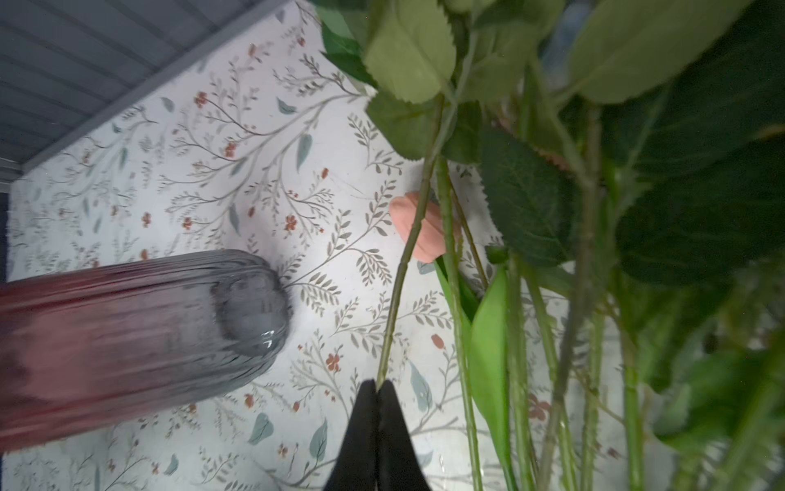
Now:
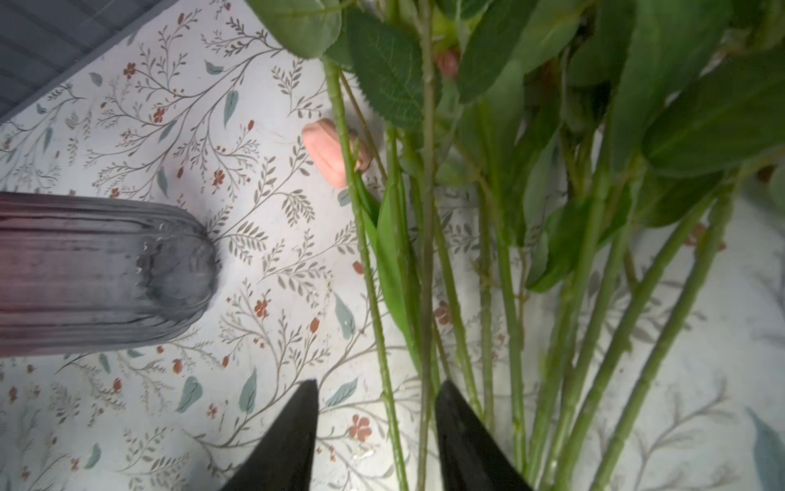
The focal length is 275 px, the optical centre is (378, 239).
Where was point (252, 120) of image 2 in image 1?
[326, 168]
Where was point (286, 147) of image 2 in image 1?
[362, 202]
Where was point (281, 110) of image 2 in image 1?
[358, 162]
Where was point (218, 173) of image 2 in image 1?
[290, 218]
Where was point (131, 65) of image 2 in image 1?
[202, 94]
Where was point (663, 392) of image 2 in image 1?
out of view
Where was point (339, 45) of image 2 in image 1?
[454, 143]
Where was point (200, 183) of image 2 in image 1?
[272, 225]
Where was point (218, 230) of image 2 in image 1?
[290, 276]
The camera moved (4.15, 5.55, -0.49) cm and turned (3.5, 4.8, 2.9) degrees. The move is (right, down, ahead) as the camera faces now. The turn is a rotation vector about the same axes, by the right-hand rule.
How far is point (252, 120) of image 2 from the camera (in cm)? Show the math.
Match in image 1: (326, 168)
Lens distortion: small, but non-square pixels can throw off triangulation
Depth by eye: about 23.2 cm
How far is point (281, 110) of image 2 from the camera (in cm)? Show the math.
Match in image 1: (358, 162)
Lens distortion: small, but non-square pixels can throw off triangulation
Depth by eye: about 22.3 cm
